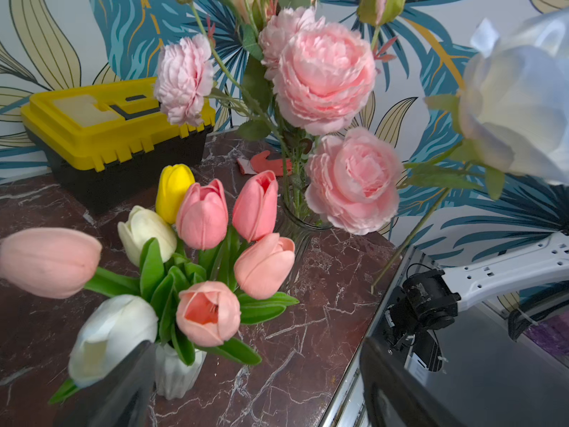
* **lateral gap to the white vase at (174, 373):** Left by 8.7 centimetres.
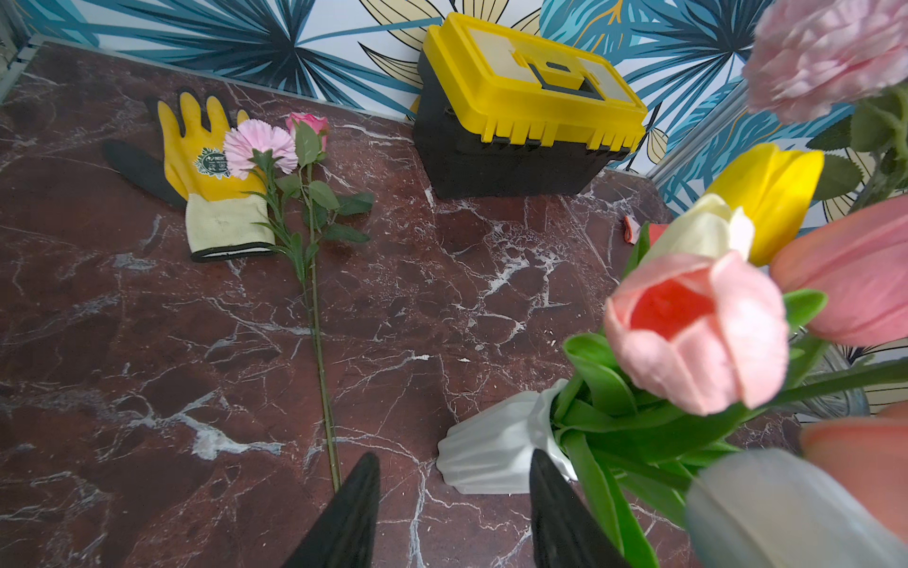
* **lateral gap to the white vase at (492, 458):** Right by 2.9 centimetres.
